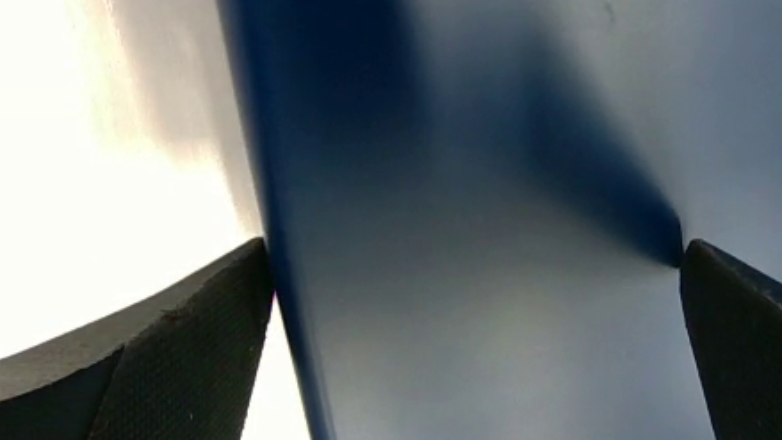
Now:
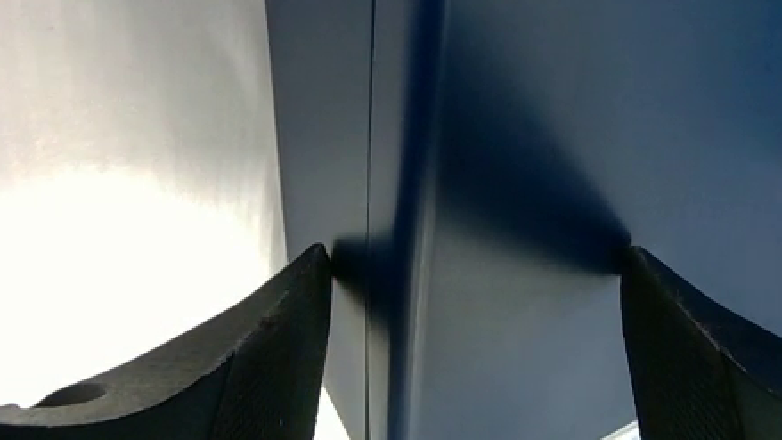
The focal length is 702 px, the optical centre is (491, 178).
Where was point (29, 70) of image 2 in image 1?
[126, 172]
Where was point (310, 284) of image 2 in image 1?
on the gripper
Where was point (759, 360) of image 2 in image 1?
on the gripper
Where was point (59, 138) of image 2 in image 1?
[154, 218]
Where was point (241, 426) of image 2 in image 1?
on the gripper
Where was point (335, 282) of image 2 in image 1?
on the gripper
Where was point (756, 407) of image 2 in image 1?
on the gripper
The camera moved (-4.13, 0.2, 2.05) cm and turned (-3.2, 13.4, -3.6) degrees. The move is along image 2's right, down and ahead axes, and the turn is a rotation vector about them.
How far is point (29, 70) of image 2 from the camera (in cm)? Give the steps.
In image 1: (126, 172)
Lens distortion: small
Corrected for the turn = (126, 172) rotated by (3.2, -13.4, 3.6) degrees = (-115, 95)
Disparity in x = -115 − 29 = -144 px
Pixels from centre = -115 − 491 = -606 px
Depth = (focal length × move right − pixels from centre × move ahead) ÷ disparity = (702 × (-4.13) − (-606) × 2.05) ÷ (-144) = (-2899.26 − (-1242.3)) ÷ (-144) = -1656.96 ÷ (-144) = 11.5 cm
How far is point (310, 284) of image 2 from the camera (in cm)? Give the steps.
In image 1: it moves with the camera, so can't triangulate
Depth by eye ≈ 12.6 cm
